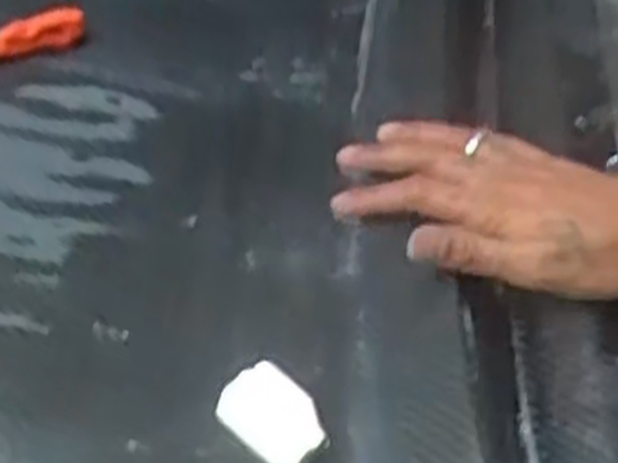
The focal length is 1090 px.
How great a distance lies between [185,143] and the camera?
1.983ft

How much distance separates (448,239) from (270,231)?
0.304 ft

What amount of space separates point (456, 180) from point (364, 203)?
0.161ft

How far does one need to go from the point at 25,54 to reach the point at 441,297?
0.27 metres

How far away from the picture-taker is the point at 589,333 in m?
0.53

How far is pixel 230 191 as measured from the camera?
0.57m

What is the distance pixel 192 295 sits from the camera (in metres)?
0.53

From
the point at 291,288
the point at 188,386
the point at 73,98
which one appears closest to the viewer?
the point at 188,386

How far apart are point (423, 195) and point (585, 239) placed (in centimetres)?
8.5

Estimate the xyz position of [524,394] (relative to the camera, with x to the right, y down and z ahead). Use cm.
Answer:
(10.4, 7.9, 51.9)

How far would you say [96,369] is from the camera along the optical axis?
0.49m

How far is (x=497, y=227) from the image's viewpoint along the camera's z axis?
1.754ft

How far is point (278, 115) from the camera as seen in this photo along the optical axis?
0.64m

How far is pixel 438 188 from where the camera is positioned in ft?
1.82

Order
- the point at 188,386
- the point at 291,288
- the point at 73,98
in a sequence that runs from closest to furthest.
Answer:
the point at 188,386, the point at 291,288, the point at 73,98

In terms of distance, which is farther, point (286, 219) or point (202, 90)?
point (202, 90)

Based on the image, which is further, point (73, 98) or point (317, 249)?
point (73, 98)

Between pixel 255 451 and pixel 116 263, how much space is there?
0.412 ft

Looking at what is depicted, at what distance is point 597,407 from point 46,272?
0.867 ft

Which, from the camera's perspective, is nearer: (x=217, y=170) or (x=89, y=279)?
(x=89, y=279)

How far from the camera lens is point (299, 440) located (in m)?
0.46

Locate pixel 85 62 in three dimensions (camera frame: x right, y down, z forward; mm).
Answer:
(-126, -95, 635)

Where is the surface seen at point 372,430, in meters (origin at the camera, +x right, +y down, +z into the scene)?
(0.028, 0.088, 0.476)
